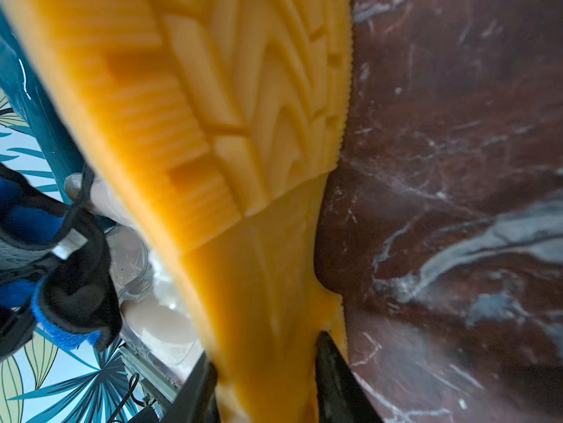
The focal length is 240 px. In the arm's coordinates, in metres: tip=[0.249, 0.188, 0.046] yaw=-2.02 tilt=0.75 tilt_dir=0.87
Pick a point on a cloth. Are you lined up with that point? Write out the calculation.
Cloth: at (26, 222)
Going straight down, the gripper lands at: (321, 296)
Offset right in the picture ≈ -0.235 m
Offset up in the picture ≈ 0.003 m
Picture right, in the arm's axes = (cos(yaw), sin(yaw)) = (cos(-2.02), sin(-2.02)) = (-0.434, -0.901)
Picture up, in the arm's axes = (-sin(yaw), cos(yaw)) = (0.901, -0.434)
Move = offset right × picture right + offset up × picture up = -0.235 × (-0.434, -0.901) + 0.003 × (0.901, -0.434) = (0.105, 0.210) m
Goal = tip + move = (0.249, 0.188) + (0.105, 0.210) = (0.354, 0.398) m
Distance to move = √(0.105² + 0.210²) = 0.235 m
Lined up (within 0.02 m)? 0.235 ≥ 0.02, so no
